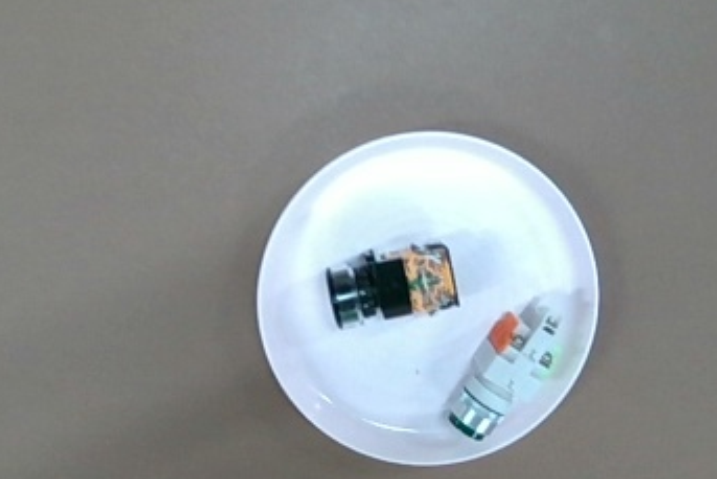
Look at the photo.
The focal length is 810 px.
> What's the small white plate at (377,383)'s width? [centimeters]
18.5cm, roughly.
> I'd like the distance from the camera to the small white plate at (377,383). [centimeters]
Around 46.4cm.
